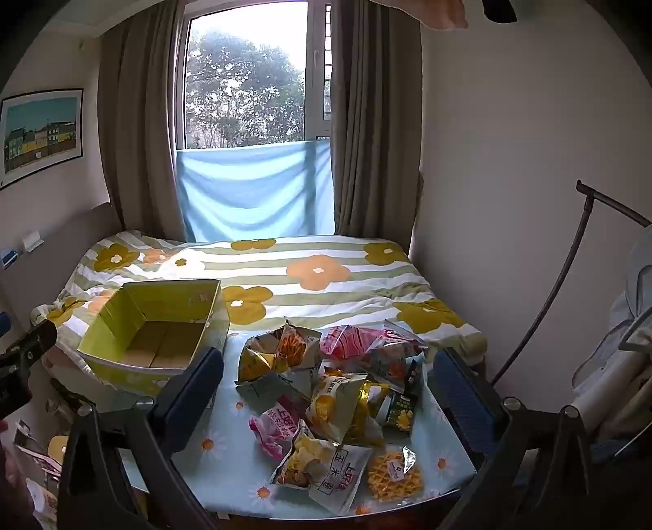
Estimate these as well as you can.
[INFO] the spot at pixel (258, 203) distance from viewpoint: 140 cm.
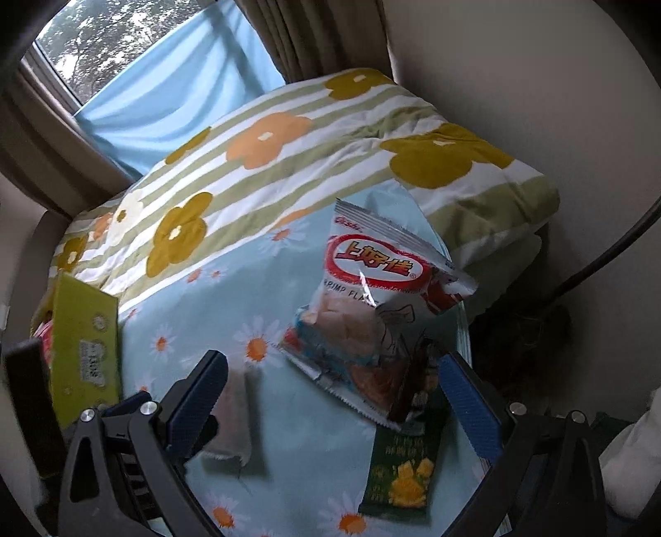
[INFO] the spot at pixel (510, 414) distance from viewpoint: 6 cm.
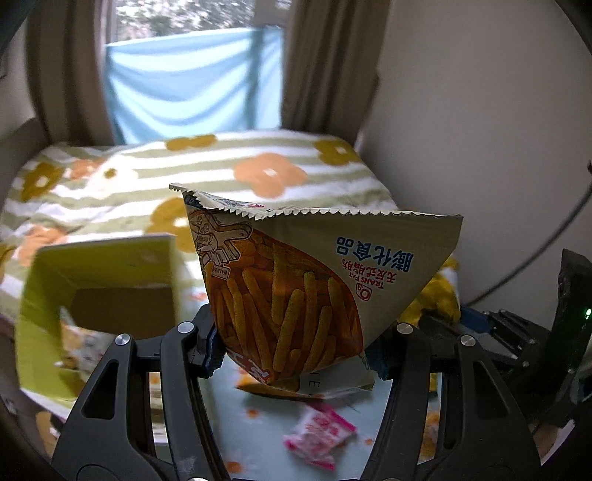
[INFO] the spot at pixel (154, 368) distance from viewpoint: 6 cm.
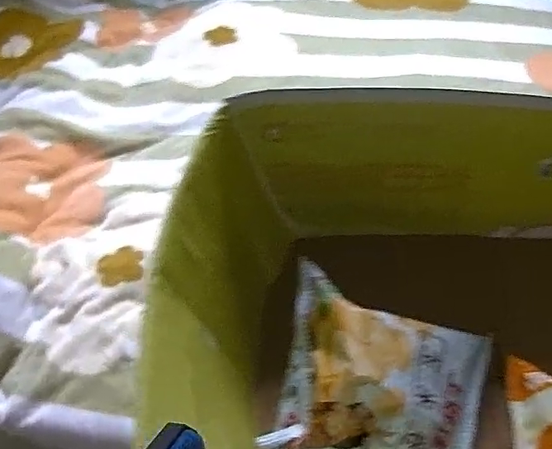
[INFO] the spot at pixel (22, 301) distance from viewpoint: 53 cm.
